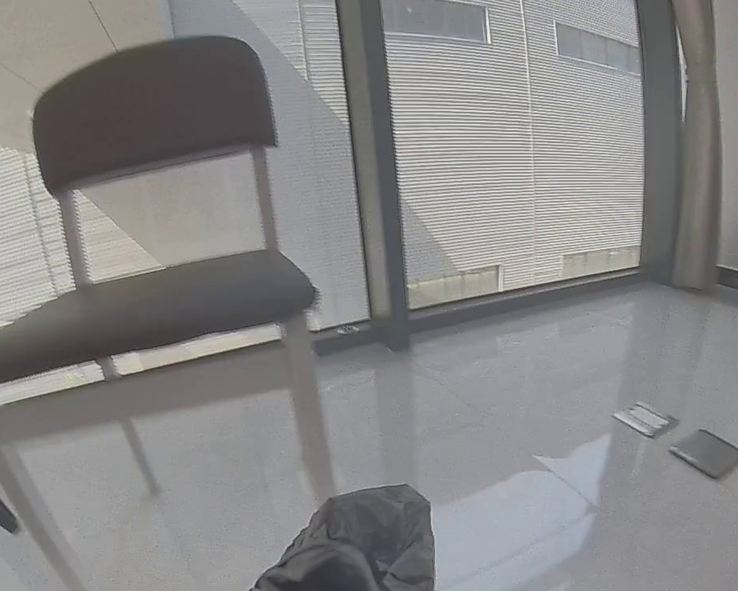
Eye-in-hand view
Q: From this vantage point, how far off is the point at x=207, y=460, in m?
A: 0.83
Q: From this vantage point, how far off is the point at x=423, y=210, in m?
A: 1.42
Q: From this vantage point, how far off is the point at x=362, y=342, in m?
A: 1.36
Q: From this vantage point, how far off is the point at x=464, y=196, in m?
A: 1.47
